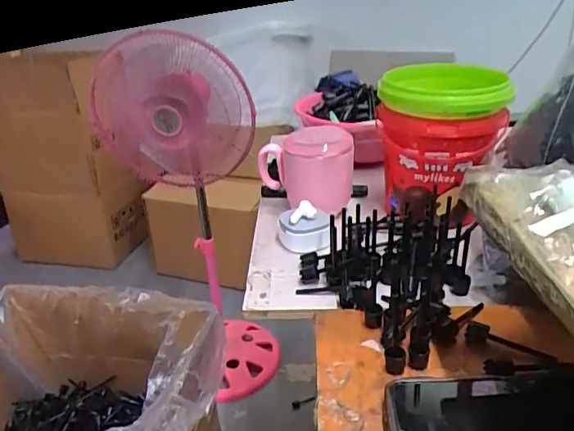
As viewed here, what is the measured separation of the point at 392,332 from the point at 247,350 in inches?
41.43

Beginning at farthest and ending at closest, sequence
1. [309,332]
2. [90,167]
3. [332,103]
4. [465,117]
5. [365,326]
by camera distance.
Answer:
[90,167] > [309,332] > [332,103] > [465,117] > [365,326]

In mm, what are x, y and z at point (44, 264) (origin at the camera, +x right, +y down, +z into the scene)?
(-933, 188, 1974)

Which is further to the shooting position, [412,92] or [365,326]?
[412,92]

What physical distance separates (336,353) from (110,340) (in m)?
0.742

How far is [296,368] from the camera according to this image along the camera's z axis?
53.98 inches

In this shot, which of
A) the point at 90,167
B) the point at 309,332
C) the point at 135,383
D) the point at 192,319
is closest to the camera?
the point at 192,319

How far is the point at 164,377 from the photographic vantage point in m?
0.851

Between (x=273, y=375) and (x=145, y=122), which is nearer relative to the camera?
(x=145, y=122)

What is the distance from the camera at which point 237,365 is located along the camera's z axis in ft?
4.470

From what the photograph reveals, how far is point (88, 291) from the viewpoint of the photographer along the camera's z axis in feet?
3.097

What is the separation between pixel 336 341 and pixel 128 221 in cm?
156.9

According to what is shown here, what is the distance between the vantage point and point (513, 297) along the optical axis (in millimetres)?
428

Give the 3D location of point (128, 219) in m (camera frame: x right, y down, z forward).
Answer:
(-0.574, 0.013, 1.854)

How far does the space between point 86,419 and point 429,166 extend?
825mm

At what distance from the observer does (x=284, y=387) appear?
1291mm

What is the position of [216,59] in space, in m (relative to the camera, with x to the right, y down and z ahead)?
(-0.137, -0.303, 0.995)

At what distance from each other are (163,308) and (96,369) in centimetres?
27.2

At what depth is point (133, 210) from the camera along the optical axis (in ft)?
5.995

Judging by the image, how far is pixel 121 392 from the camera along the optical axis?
1.034 metres

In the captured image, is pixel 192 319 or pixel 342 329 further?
pixel 192 319

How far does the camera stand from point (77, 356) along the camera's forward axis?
1.032 metres

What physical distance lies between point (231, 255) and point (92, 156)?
0.599 meters
